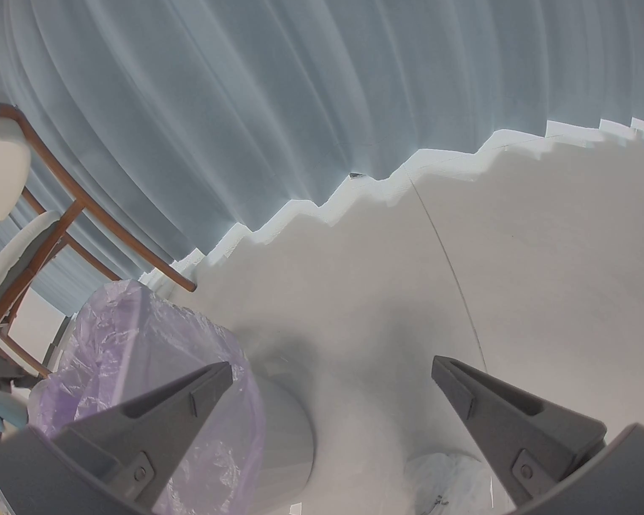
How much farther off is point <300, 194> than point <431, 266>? I'd say 23.0 cm.
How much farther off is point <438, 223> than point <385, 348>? I'd say 8.6 cm.
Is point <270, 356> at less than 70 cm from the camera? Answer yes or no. yes
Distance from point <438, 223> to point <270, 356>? Straight line: 36.8 cm.
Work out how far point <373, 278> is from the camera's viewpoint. 34.7 cm.
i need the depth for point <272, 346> 34.8 cm.
